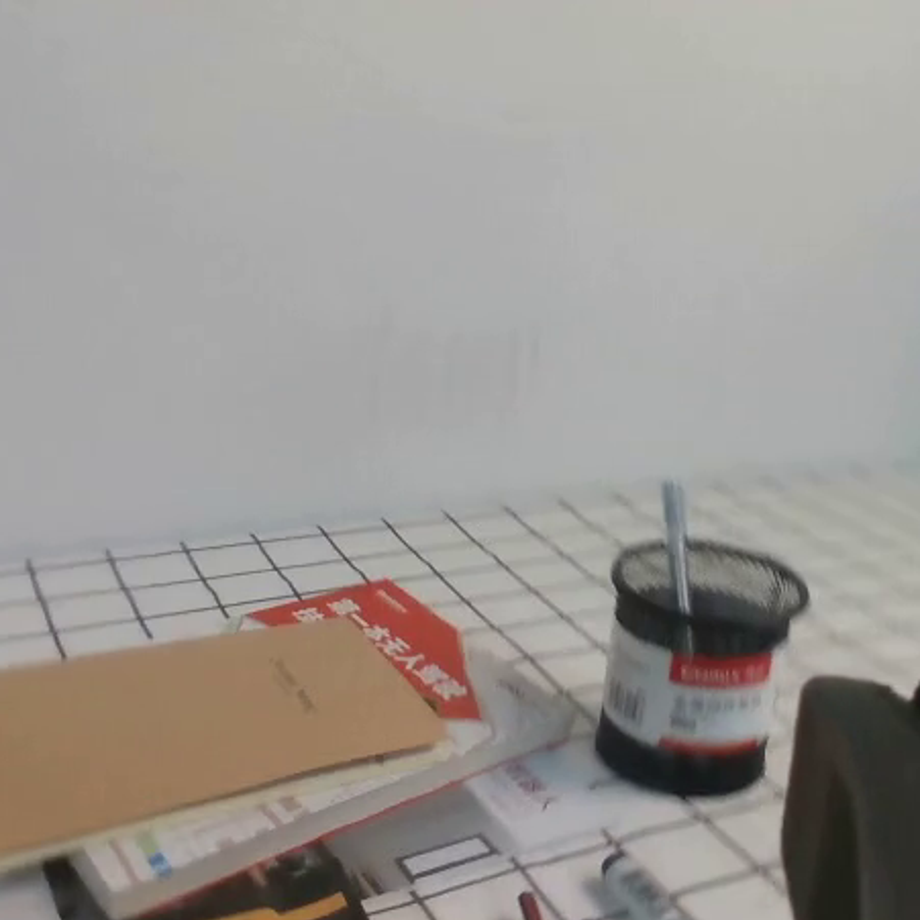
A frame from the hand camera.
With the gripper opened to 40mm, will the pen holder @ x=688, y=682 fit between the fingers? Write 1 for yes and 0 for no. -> 0
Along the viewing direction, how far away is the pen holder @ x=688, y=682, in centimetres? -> roughly 54.2cm
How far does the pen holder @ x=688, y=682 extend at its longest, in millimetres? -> roughly 121mm
